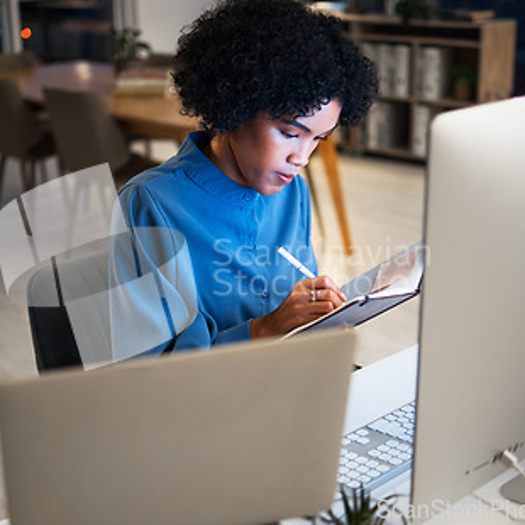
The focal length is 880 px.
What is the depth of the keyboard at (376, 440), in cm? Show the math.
Opposite edges: (414, 402), (340, 484)
Physical size ≈ 14.3 cm
Size in the image = √((414 - 340)² + (484 - 402)²) = 110 px
Depth = focal length × physical size / size in the image = 880 × 14.3 / 110 = 114.4 cm
